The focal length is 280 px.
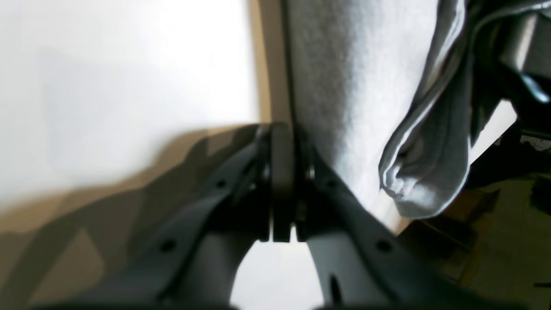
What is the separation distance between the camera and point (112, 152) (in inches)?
3.40

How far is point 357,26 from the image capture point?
0.328ft

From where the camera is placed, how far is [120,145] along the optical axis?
87 mm

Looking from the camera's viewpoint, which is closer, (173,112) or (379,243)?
(379,243)

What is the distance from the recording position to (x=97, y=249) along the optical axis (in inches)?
3.73

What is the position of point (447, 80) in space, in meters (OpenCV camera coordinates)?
(0.103, -0.044, 0.164)

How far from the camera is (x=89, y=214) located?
0.293ft

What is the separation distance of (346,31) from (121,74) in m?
0.076

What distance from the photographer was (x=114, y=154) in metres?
0.087

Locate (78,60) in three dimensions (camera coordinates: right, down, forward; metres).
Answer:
(-0.052, -0.025, 0.073)

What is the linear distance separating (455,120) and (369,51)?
0.344 feet

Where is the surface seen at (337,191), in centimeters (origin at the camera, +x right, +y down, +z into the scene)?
(1.8, 1.1, 8.2)

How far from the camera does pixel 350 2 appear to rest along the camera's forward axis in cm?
9.5

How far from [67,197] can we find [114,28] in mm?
52

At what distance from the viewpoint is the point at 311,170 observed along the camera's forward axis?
0.093m

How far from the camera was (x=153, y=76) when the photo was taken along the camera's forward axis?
0.085 metres

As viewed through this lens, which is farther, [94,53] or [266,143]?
[266,143]

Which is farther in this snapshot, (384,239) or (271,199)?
(271,199)

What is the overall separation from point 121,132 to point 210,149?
3.1 centimetres

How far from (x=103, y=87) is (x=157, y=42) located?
0.020 meters
